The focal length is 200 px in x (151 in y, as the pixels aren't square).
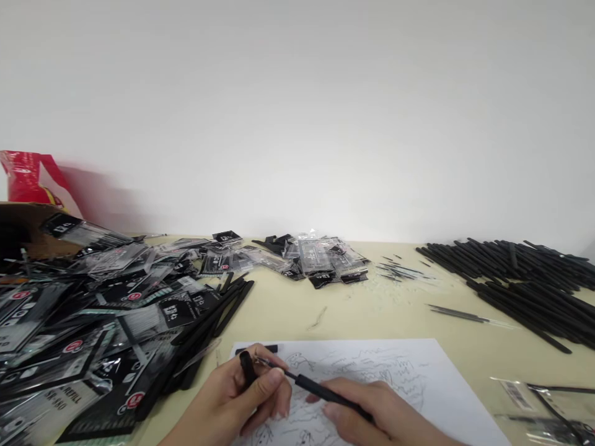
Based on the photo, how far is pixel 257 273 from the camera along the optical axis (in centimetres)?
44.6

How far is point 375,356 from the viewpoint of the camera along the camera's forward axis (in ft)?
0.865

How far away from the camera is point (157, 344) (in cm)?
28.6

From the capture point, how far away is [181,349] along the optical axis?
0.878ft

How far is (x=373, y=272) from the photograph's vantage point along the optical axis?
452mm

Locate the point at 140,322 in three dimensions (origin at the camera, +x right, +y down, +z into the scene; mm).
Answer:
(-223, 189, 299)

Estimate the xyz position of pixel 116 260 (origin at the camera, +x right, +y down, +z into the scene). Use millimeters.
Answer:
(-321, 88, 376)

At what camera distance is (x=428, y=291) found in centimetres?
38.9

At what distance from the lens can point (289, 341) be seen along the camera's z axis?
0.287 m

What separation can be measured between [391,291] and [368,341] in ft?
0.473

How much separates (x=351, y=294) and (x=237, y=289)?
0.741ft

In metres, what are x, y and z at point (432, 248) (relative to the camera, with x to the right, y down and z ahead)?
(0.410, 0.104, 0.558)

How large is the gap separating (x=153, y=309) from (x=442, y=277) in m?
0.574

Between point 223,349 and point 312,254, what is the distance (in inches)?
10.85

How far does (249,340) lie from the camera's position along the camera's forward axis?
294 mm

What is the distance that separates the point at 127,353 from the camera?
26.3 centimetres

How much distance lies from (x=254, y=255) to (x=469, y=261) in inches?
21.98
